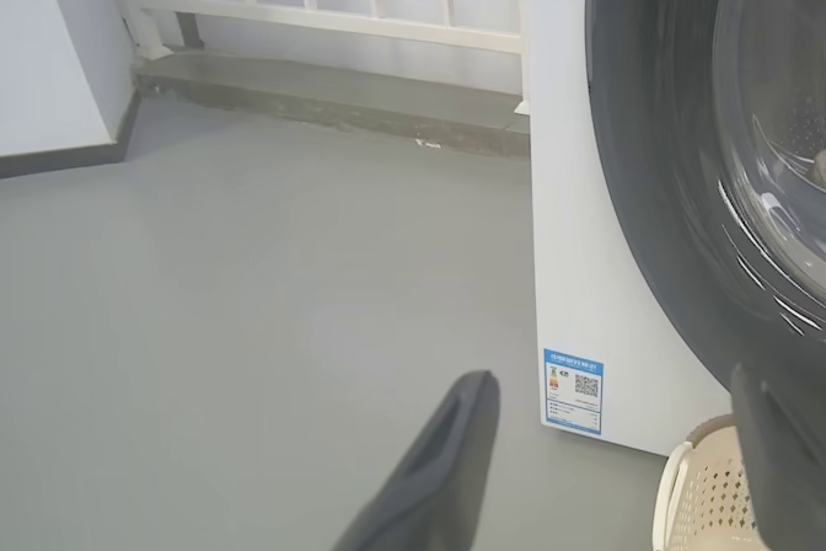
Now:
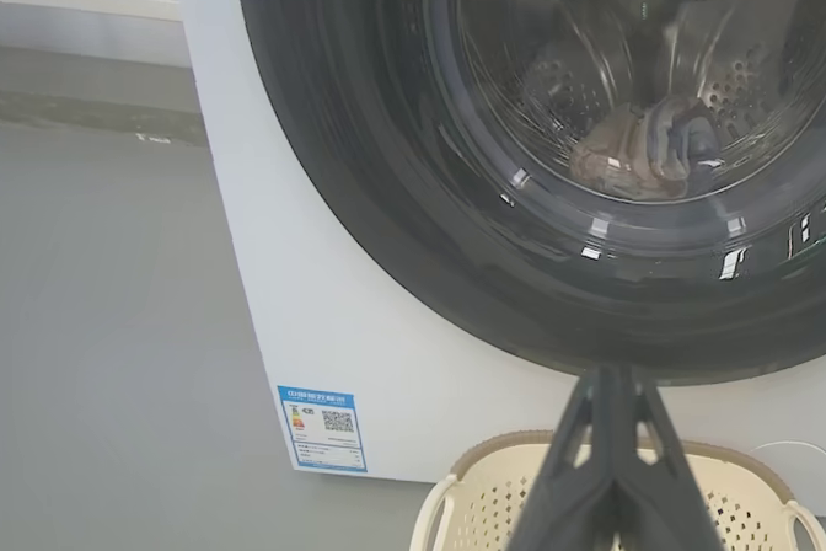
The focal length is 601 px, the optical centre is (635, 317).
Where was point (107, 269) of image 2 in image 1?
[395, 247]
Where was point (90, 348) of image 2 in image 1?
[385, 308]
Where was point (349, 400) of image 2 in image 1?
[599, 368]
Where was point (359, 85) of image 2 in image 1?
[661, 97]
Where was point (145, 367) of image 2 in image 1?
[425, 327]
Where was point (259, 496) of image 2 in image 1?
[512, 442]
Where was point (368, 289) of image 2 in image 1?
[632, 272]
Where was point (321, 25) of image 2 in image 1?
[640, 47]
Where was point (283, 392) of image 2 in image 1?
[547, 355]
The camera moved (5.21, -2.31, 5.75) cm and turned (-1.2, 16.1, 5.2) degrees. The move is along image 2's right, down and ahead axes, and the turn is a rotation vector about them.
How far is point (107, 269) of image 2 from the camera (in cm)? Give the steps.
Same point in image 1: (395, 247)
Lens distortion: too large to triangulate
Depth ≈ 84.2 cm
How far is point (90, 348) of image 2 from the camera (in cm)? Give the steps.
Same point in image 1: (385, 308)
Lens distortion: too large to triangulate
Depth ≈ 71.5 cm
